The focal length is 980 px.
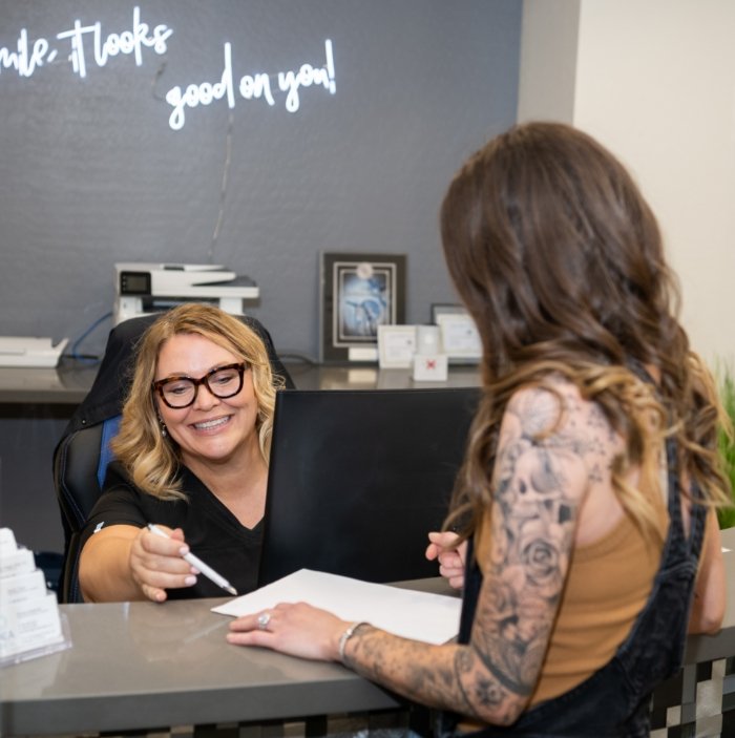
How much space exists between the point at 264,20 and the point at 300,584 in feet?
10.5

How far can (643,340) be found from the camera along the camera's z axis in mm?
1059

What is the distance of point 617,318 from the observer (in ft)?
3.43

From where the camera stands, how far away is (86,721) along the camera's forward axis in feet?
3.47

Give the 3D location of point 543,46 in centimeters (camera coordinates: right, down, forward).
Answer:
(72, -132, 402)

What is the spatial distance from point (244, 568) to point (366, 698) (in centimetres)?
79

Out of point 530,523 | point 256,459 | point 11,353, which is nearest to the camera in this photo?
point 530,523

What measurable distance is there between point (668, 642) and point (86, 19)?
3588 millimetres

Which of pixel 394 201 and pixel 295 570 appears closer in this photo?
pixel 295 570

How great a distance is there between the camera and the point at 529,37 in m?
4.18

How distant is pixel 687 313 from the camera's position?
12.4 ft

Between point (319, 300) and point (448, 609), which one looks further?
point (319, 300)

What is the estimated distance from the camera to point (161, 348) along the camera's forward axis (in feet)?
6.72

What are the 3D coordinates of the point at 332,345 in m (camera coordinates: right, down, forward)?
(-0.15, -0.10, 4.18)

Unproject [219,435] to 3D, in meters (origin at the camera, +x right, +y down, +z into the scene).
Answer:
(-0.30, 0.13, 1.99)

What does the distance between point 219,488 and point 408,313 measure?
7.95 ft

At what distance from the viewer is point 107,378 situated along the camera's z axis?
7.38ft

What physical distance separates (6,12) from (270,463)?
3170 millimetres

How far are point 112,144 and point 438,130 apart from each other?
1365 mm

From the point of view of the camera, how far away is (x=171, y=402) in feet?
6.53

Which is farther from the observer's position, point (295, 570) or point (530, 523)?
point (295, 570)

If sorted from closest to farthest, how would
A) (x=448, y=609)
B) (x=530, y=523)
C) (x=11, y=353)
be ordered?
(x=530, y=523) < (x=448, y=609) < (x=11, y=353)

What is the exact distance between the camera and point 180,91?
3.99 m
